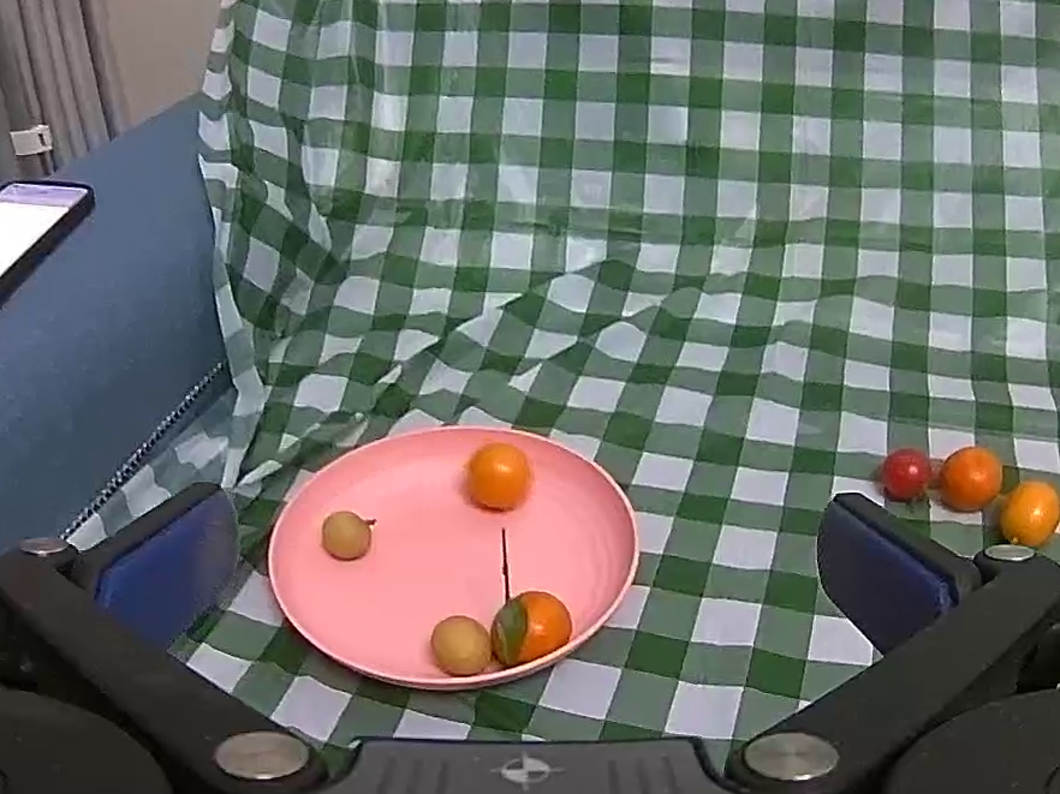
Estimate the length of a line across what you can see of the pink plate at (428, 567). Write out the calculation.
True size ≈ 19.9 cm
Edges: (268, 557), (637, 557)
Apparent size = 637 − 268 = 369 px
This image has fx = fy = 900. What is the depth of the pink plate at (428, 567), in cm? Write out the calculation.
Depth = focal length × true size / apparent size = 900 × 19.9 / 369 = 48.5 cm
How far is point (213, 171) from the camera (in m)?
0.631
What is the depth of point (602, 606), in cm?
43.4
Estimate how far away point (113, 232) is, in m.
0.551
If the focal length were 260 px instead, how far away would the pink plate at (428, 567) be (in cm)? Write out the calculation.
Depth = focal length × true size / apparent size = 260 × 19.9 / 369 = 14.0 cm
